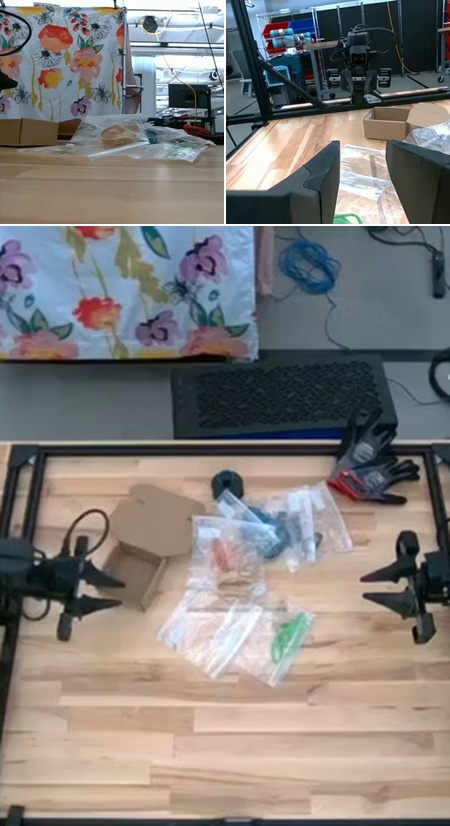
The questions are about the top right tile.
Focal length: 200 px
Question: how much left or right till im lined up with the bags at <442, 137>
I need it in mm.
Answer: right: 165 mm

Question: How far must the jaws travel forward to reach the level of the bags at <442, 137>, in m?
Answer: 0.225 m

